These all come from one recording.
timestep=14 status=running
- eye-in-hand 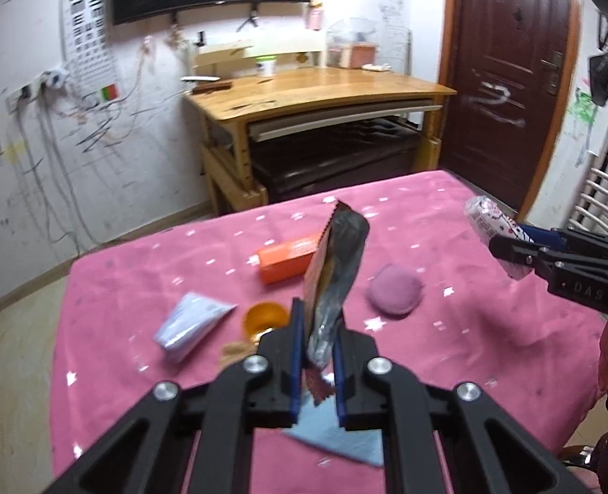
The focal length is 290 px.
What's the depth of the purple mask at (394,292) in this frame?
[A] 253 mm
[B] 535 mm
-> [A]
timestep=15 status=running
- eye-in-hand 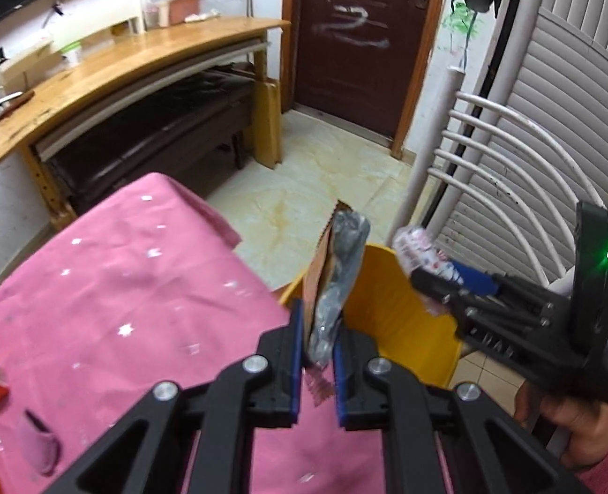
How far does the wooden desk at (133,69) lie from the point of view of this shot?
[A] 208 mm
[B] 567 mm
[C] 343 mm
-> [B]
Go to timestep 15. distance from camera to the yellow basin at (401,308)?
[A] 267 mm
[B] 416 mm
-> [B]
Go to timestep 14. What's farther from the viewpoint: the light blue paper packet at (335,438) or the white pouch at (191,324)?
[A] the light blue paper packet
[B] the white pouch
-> [B]
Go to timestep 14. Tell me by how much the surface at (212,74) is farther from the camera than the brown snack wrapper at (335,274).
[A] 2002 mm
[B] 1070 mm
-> [B]
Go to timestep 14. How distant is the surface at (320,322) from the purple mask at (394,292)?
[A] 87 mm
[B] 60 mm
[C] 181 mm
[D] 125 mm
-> [C]
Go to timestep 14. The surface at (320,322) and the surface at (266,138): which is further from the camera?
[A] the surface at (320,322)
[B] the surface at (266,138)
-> [B]
